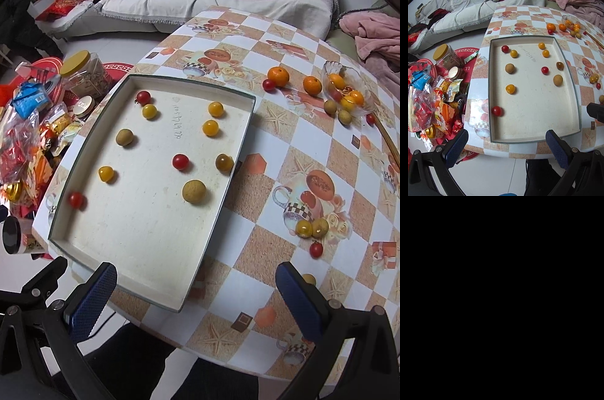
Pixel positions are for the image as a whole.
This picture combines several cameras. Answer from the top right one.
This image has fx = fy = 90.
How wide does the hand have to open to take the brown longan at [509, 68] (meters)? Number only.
0.026
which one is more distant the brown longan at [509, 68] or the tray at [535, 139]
brown longan
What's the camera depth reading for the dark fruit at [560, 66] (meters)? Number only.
0.213
